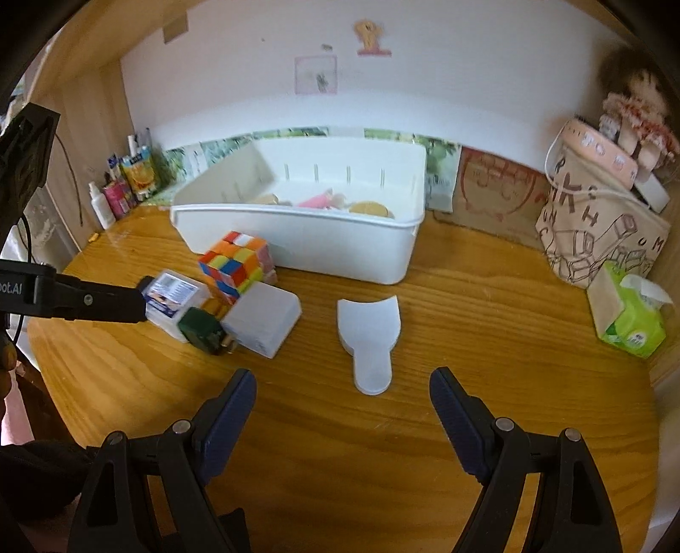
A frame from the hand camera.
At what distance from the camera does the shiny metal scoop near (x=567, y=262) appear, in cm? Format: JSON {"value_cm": null}
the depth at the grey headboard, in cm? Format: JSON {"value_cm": null}
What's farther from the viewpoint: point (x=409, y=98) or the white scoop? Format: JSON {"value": "point (x=409, y=98)"}
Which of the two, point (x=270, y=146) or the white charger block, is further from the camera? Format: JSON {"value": "point (x=270, y=146)"}
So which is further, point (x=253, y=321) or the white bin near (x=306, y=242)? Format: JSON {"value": "white bin near (x=306, y=242)"}
